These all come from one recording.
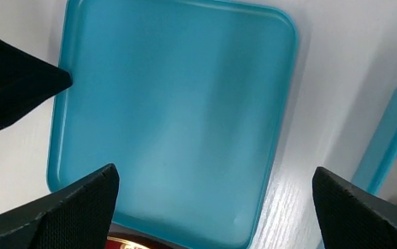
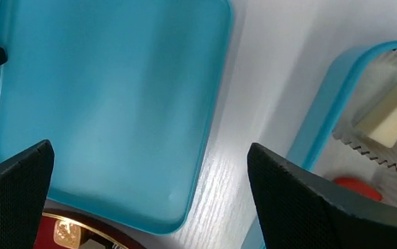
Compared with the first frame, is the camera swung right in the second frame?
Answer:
yes
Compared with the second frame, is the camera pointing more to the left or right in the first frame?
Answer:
left
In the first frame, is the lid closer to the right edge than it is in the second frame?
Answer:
yes
